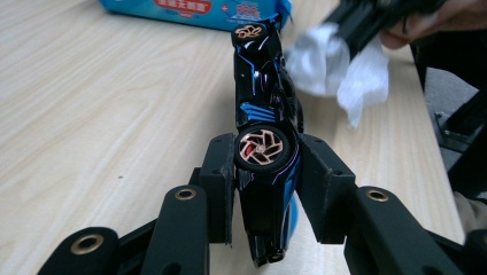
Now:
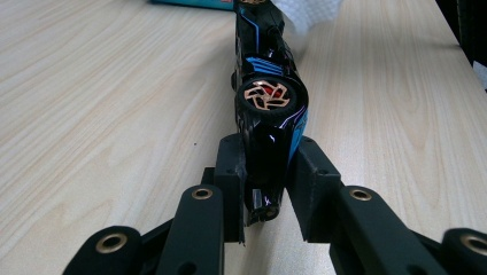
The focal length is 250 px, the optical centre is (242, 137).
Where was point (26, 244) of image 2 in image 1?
out of view
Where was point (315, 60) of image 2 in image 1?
hidden
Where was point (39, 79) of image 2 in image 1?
out of view
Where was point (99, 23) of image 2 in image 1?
[49, 33]
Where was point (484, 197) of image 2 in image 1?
hidden
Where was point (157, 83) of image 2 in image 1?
[97, 105]
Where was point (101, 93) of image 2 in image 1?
[33, 115]
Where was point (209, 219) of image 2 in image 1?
on the gripper
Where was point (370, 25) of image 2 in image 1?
hidden
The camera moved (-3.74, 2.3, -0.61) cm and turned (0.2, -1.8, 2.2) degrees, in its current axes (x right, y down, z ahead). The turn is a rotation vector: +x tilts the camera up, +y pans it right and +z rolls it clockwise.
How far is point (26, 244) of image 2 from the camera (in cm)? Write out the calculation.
In image 1: out of view, so can't triangulate
Depth ≈ 11.3 cm
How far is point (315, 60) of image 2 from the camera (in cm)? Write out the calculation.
In image 1: hidden, so can't triangulate
Depth ≈ 23.0 cm
